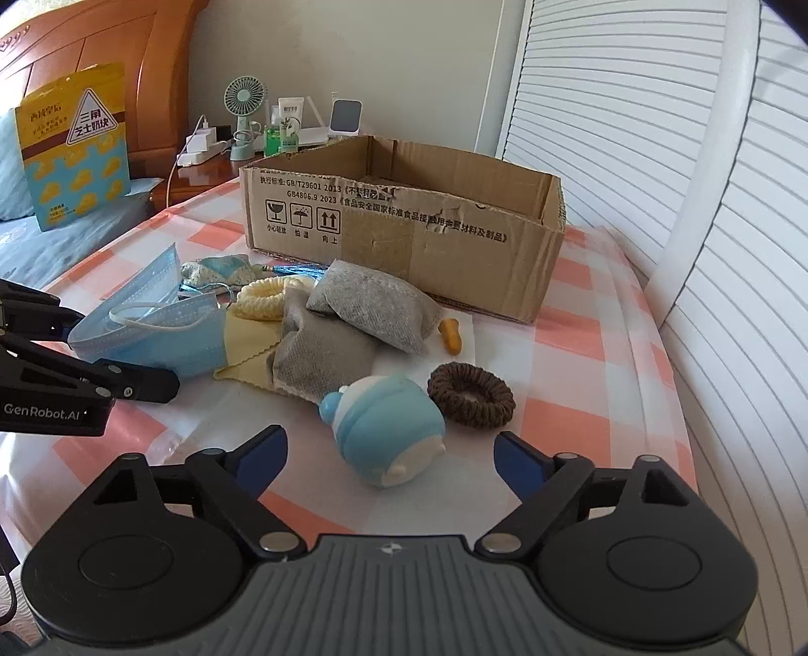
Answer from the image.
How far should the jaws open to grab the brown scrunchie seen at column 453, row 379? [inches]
Roughly 1.9 in.
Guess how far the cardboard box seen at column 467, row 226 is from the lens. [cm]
About 23.2 cm.
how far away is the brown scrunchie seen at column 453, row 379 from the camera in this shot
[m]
0.197 m or so.
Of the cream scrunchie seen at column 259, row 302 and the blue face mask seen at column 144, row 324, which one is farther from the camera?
Looks like the cream scrunchie.
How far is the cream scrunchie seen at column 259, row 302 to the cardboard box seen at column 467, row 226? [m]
The distance is about 0.141 m.
